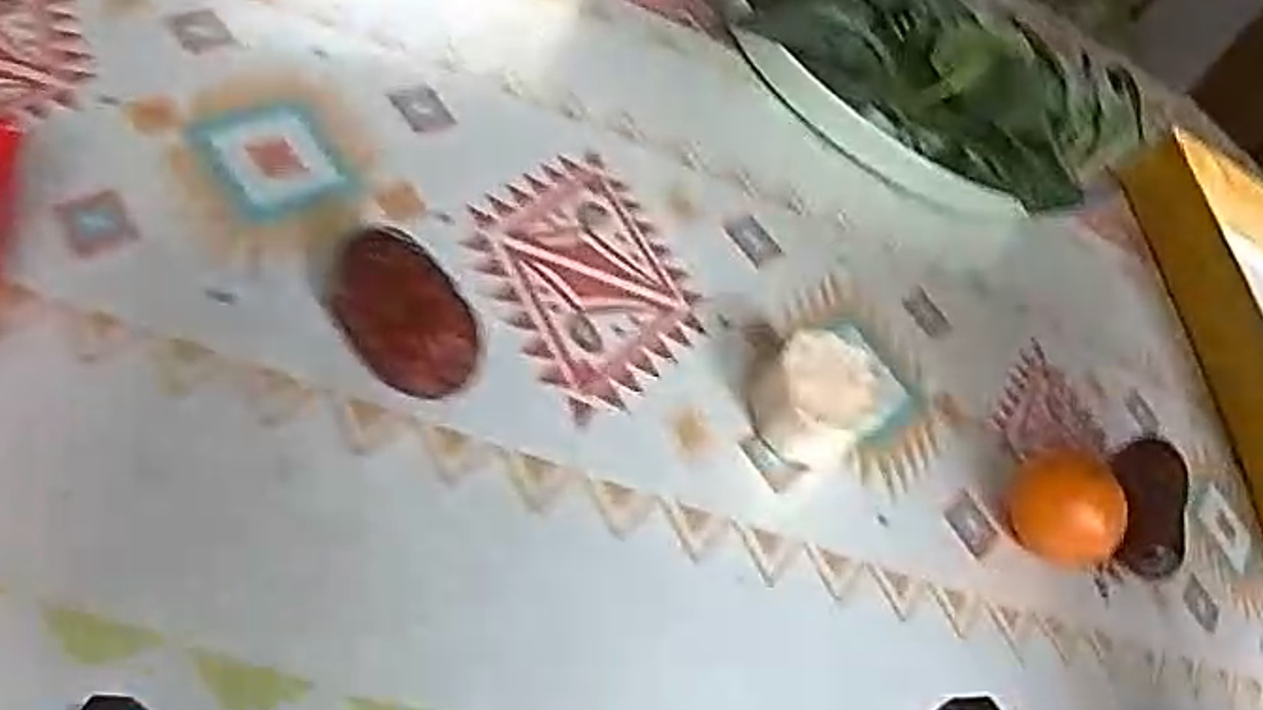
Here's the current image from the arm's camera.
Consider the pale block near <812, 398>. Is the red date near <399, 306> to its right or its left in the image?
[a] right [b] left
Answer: [b]
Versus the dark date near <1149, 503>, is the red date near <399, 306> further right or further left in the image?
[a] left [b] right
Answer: [a]
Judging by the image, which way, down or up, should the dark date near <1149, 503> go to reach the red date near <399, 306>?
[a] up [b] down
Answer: [a]
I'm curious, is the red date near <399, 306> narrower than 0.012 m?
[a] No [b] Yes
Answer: [a]
